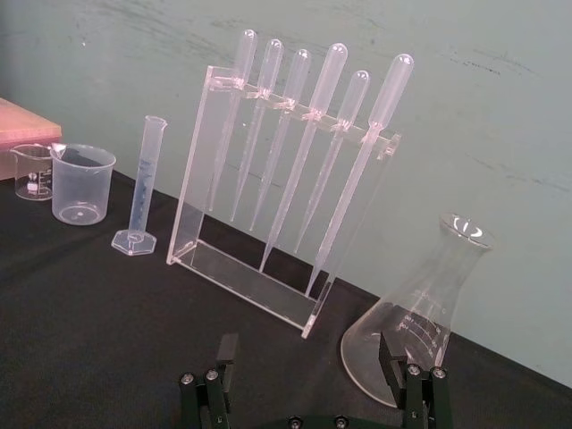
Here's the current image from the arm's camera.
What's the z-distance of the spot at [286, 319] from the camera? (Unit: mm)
328 mm
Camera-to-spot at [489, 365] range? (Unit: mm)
369 mm
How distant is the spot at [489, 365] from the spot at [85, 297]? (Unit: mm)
397 mm
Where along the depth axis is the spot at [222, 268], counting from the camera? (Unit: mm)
359 mm
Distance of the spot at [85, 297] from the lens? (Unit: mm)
281 mm
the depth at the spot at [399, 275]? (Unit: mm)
658 mm
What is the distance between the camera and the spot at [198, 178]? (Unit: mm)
319 mm
